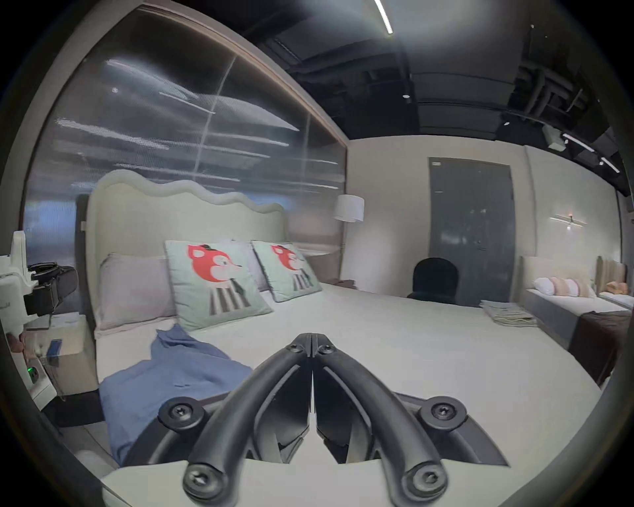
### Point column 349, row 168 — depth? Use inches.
It's about 116.7 inches away.

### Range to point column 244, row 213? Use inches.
It's roughly 50.7 inches from the lens.

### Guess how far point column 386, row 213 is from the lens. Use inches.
Approximately 105.3 inches.

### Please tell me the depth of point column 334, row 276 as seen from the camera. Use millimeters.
Looks like 2798 millimeters.

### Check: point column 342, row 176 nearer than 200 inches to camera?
Yes

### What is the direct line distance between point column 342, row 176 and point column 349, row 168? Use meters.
Just about 0.244 meters.

